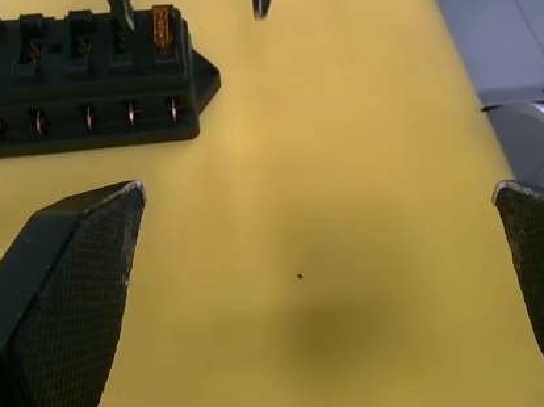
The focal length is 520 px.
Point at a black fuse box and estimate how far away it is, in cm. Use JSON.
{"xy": [33, 83], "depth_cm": 16.6}
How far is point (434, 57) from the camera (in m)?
0.219
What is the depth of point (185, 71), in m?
0.173
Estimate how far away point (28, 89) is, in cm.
16.6
